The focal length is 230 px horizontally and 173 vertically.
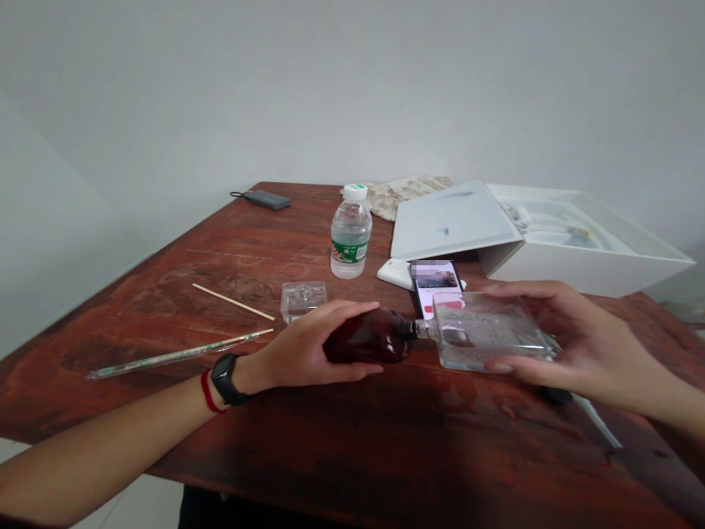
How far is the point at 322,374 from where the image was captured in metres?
0.230

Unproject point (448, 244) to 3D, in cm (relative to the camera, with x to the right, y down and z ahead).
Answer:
(17.5, -4.9, 44.4)

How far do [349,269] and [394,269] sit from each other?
0.274ft

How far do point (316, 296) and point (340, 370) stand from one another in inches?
5.44

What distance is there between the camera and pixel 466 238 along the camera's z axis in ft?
1.433

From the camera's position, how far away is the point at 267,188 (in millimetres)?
791

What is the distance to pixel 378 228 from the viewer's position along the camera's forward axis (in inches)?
24.16

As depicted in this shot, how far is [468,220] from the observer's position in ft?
1.542

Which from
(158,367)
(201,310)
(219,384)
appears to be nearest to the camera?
(219,384)

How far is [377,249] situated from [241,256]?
30.7cm

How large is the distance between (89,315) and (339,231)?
448 millimetres

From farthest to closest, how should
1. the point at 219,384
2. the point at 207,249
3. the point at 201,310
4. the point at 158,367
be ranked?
1. the point at 207,249
2. the point at 201,310
3. the point at 158,367
4. the point at 219,384

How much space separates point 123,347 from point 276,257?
306 millimetres

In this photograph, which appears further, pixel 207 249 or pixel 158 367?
pixel 207 249

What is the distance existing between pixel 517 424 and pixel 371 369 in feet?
0.657

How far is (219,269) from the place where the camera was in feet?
1.467

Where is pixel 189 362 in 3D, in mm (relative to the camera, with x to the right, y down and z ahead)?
(-221, 177, 290)

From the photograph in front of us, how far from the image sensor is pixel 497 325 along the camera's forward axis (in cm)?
24.5

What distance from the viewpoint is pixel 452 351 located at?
0.690 ft

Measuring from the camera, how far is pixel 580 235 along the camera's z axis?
1.669 ft

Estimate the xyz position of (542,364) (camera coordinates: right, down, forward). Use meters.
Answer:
(0.126, 0.089, 0.169)
